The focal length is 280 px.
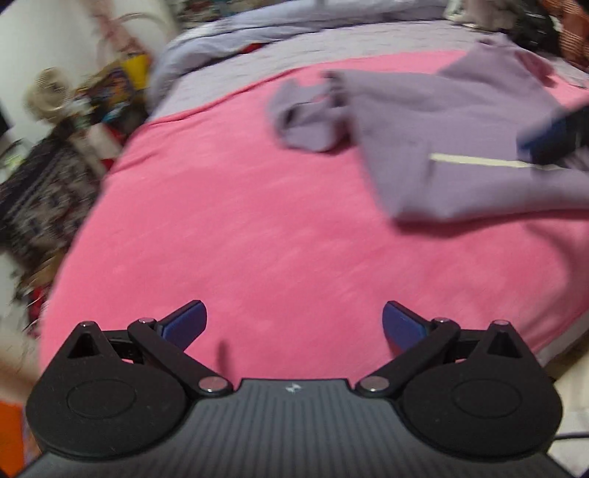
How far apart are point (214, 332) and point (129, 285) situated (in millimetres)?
112

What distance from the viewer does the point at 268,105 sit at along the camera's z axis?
1.240ft

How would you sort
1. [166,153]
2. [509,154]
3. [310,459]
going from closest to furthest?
[310,459] → [509,154] → [166,153]

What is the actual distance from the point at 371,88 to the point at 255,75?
0.454 metres

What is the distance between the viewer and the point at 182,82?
0.786 m

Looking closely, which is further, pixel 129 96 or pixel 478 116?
pixel 129 96

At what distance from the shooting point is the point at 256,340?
0.162 metres

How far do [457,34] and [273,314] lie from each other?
3.432 feet

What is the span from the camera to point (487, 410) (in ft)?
0.133

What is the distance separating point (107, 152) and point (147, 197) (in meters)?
1.466

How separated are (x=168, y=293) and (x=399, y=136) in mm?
244

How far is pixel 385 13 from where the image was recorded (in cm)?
79.0

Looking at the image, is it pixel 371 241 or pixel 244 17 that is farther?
pixel 244 17

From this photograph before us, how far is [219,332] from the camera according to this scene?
17.1cm

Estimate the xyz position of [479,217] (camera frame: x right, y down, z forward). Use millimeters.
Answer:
(135, -16, 170)

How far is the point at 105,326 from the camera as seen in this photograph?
195mm

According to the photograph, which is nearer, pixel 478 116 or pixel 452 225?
pixel 452 225

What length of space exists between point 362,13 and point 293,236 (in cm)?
110.1

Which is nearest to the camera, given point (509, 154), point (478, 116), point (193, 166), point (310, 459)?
point (310, 459)

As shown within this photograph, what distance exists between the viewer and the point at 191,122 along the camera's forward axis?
1.485ft

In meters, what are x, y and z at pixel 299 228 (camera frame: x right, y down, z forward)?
(0.002, -0.009, 0.211)

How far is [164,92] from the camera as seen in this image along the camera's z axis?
881 mm

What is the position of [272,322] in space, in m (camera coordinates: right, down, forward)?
(-0.014, 0.052, 0.167)
